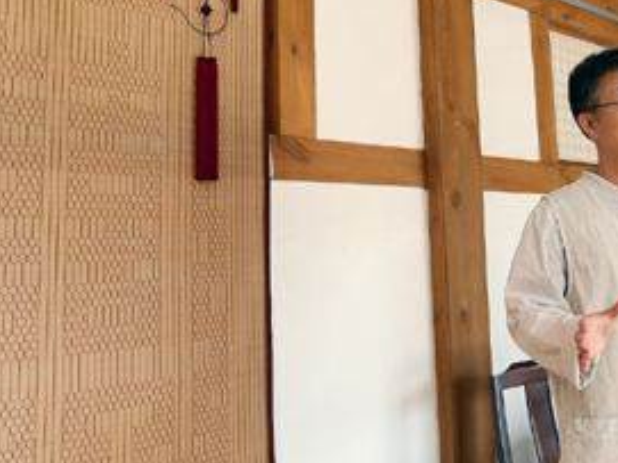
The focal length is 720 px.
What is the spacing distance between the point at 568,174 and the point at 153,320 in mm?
2040

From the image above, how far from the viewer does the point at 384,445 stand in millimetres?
2351

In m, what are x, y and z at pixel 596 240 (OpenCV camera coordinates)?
(0.66, 0.02, 1.59)

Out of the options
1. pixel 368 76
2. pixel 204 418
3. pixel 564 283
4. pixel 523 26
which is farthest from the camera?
pixel 523 26

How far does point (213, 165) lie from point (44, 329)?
0.59 m

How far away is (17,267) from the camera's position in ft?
5.89

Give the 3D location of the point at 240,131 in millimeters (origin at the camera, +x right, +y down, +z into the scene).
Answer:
(-185, -294, 2136)

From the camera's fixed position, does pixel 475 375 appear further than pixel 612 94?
Yes

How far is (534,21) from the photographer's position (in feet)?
10.3

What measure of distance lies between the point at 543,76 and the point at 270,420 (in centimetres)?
199

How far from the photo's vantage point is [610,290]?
156cm

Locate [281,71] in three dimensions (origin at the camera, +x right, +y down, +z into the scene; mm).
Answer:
(-73, -499, 2267)

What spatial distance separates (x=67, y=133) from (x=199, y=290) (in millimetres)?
521

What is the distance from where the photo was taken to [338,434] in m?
2.26

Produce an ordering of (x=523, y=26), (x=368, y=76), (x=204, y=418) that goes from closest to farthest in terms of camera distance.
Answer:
1. (x=204, y=418)
2. (x=368, y=76)
3. (x=523, y=26)

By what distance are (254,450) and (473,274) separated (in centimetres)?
102

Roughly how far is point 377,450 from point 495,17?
1.83 meters

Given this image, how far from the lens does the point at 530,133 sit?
3074 millimetres

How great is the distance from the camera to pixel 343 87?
2.41m

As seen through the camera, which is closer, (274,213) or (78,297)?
(78,297)

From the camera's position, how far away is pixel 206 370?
79.8 inches

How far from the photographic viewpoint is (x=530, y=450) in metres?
2.82

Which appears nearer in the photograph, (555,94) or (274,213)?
(274,213)
